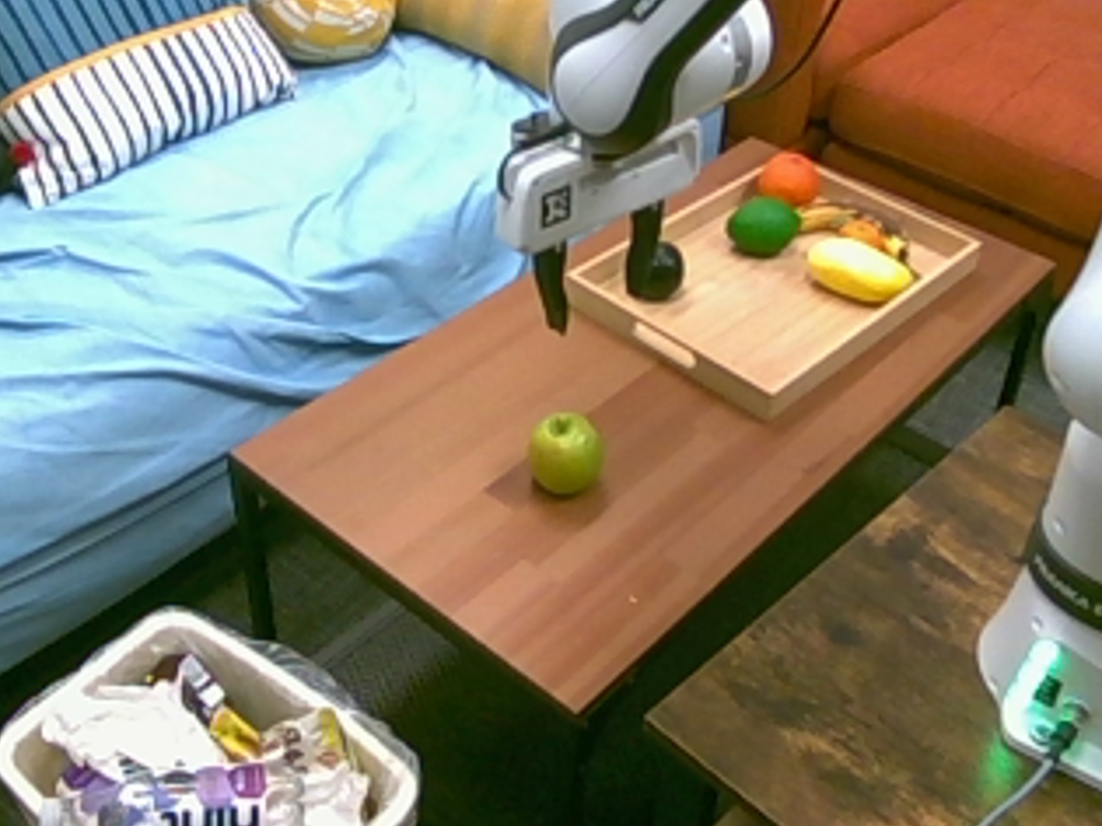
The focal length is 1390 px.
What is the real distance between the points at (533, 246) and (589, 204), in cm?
6.2
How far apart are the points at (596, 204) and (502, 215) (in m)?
0.083
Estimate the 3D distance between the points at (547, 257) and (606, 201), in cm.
6.7
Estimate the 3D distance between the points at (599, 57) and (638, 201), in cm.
25.5
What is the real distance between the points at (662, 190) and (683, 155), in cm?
3.5
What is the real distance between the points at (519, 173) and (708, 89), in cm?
17.7
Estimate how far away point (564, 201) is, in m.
1.115
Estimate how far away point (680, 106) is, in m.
0.962
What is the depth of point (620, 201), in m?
1.156
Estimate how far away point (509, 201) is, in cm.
109.8
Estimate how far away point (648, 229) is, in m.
1.205
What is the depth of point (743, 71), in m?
1.005
